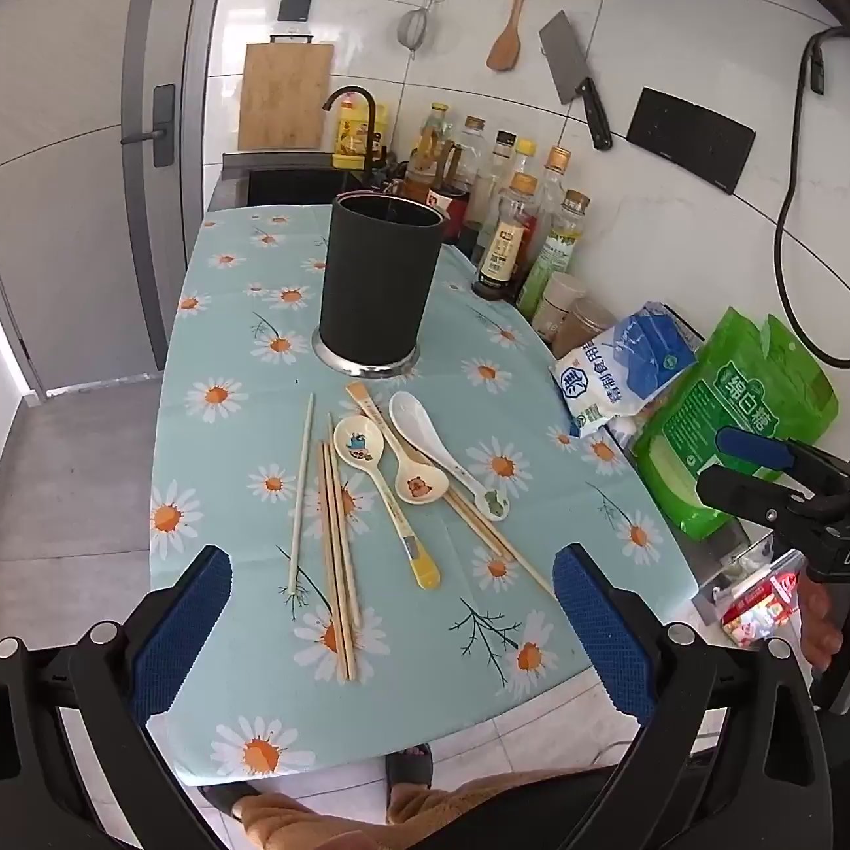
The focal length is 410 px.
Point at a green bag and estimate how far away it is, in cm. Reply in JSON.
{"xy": [732, 391], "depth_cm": 28.5}
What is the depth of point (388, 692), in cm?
22.0
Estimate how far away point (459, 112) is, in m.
0.681
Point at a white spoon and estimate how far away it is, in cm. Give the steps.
Position in the image: (409, 414)
Edge pixels: (391, 397), (501, 519)
Size in the image = sqrt((501 - 391)^2 + (519 - 397)^2) = 164 px
Actual size ≈ 13.9 cm
Distance from the camera = focal length * actual size / size in the image = 410 * 13.9 / 164 = 34.8 cm
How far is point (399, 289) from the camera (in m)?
0.344
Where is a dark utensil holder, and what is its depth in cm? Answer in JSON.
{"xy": [384, 240], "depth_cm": 30.4}
